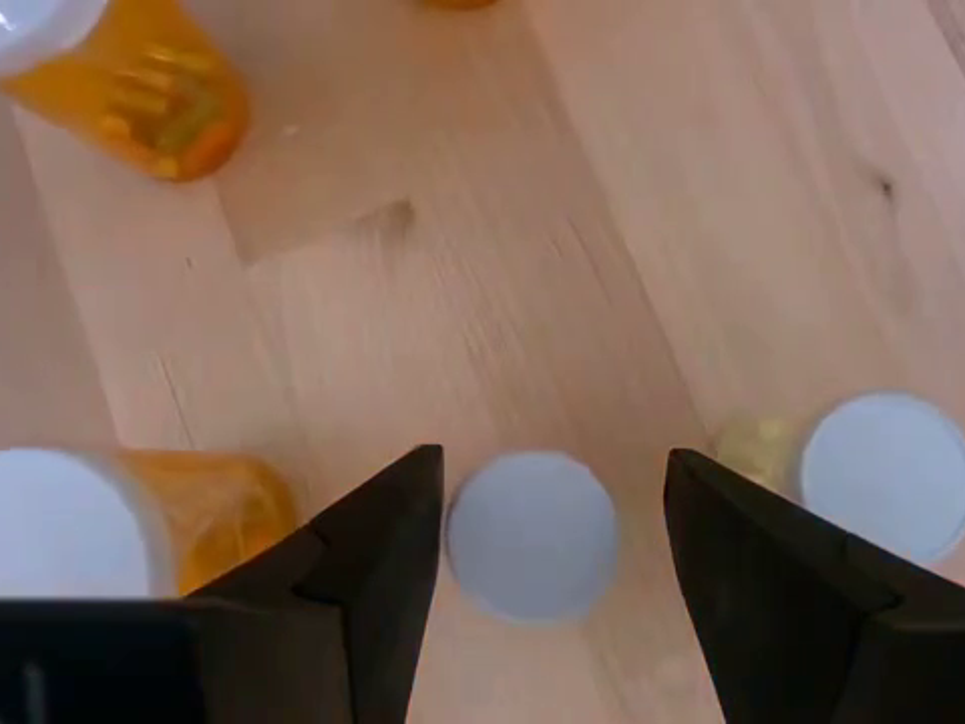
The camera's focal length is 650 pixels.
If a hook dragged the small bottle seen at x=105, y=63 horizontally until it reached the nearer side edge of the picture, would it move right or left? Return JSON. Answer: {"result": "left"}
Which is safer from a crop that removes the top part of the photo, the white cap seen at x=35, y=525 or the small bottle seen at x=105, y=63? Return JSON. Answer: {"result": "the white cap"}
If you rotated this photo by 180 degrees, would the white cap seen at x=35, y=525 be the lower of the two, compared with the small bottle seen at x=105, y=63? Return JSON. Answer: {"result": "no"}
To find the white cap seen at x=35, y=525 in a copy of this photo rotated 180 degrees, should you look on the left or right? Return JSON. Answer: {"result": "right"}
